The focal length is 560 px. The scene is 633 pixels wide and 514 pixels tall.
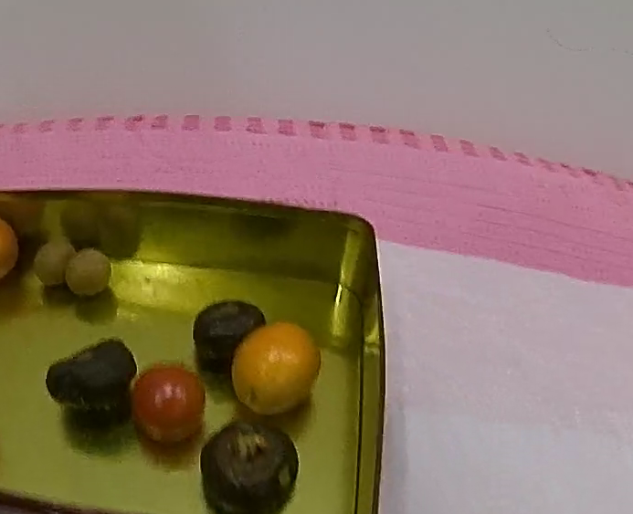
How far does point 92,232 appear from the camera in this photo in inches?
11.71

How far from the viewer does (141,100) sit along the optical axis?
457 mm

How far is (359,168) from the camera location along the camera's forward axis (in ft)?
1.394

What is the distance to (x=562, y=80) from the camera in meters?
0.450

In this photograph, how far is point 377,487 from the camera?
16.6 cm

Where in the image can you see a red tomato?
(169,403)

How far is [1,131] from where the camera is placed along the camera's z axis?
1.447 ft

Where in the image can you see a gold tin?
(370, 372)

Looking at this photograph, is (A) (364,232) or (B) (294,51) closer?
(A) (364,232)

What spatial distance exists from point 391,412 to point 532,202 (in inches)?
9.95

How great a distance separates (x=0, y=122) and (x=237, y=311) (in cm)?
35.2

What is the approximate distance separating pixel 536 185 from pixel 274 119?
224 mm

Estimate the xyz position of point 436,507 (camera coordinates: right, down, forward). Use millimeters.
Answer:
(54, 100, 217)

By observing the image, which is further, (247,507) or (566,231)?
(566,231)

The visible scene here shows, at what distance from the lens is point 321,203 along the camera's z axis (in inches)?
15.10

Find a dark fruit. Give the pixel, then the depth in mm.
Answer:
[92, 372], 211 mm

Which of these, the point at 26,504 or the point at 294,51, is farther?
the point at 294,51

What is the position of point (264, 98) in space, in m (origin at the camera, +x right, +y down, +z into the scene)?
(-0.038, -0.136, 0.464)

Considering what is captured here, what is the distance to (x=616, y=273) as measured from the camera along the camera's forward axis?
38.0 cm

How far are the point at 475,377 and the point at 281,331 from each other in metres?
0.109
